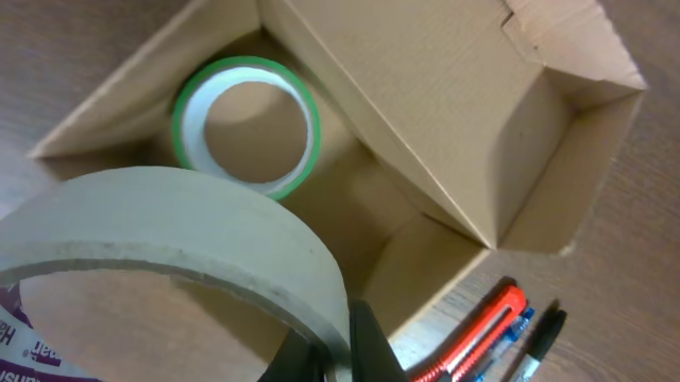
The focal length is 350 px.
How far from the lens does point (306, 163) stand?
0.243 metres

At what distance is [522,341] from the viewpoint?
1.034 ft

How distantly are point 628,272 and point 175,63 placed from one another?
0.408 metres

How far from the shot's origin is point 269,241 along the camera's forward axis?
0.242 ft

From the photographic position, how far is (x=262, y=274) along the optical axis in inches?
2.57

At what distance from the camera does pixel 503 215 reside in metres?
0.195

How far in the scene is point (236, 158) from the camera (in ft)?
0.864

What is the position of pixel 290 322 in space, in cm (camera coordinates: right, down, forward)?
(-0.9, 2.7, 7.0)

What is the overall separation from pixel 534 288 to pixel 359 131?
0.218 metres

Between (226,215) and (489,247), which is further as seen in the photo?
(489,247)

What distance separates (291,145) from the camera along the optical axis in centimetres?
26.6

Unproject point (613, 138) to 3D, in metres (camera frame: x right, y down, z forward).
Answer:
(0.155, -0.029, 0.191)

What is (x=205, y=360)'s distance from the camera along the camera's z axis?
28.4cm

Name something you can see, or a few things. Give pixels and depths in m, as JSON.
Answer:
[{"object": "tan tape roll", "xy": [191, 229], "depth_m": 0.064}, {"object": "container", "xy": [553, 138], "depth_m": 0.222}]

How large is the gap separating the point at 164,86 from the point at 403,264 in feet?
0.619

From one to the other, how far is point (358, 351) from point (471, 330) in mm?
279

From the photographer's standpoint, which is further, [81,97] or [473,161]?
[81,97]

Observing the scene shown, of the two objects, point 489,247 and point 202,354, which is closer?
point 489,247
